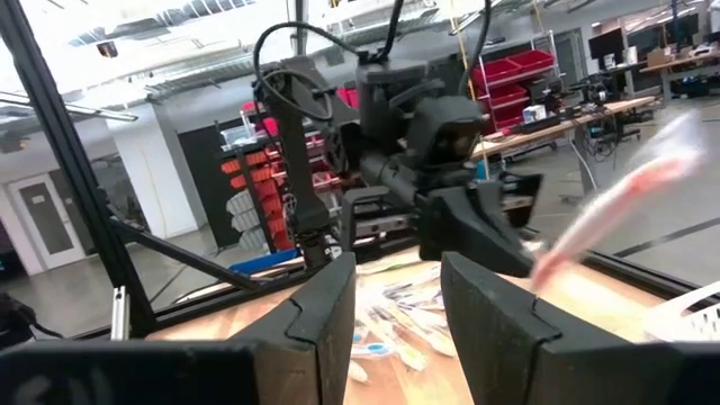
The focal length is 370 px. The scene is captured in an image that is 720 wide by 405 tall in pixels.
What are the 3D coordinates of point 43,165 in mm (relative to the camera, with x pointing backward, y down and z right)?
(-4762, -513, -4197)

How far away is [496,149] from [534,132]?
1.088ft

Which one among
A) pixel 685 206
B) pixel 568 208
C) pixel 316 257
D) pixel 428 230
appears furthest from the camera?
pixel 568 208

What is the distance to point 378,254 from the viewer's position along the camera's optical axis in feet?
2.469

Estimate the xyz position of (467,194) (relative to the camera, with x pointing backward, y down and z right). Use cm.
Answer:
(-28.0, -0.8, 8.1)

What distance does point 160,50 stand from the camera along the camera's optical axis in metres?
4.367

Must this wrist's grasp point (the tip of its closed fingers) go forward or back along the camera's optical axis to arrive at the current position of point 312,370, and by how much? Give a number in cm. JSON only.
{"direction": "back", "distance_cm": 5.6}

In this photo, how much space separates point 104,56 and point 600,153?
5149 millimetres

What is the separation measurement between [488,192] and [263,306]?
1.687 feet

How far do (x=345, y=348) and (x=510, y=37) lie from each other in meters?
5.880

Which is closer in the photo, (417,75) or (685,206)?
(417,75)

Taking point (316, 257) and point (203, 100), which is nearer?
point (316, 257)

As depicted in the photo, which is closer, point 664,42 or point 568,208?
point 568,208

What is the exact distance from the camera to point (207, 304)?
2.338 feet

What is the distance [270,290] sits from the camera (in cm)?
71.4

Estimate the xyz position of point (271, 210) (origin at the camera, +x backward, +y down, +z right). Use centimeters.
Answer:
(-260.3, 4.4, -64.1)

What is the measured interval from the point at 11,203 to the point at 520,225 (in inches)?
255.13

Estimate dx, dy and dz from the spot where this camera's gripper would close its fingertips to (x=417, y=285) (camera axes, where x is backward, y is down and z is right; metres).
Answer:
(-0.470, 0.109, 0.079)

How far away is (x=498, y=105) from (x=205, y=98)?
398.5 cm

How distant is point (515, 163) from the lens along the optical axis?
4921 millimetres

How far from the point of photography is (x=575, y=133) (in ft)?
8.978

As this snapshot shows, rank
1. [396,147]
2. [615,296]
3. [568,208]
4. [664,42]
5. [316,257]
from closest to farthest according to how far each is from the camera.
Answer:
[396,147] → [615,296] → [316,257] → [568,208] → [664,42]

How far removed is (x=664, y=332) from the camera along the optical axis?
9.35 inches

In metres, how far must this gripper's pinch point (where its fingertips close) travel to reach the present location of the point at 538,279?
0.152

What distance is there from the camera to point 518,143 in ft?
7.803

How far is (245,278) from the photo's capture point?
718 mm

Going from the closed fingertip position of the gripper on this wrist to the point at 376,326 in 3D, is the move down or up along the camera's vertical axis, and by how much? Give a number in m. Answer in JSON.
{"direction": "down", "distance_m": 0.146}
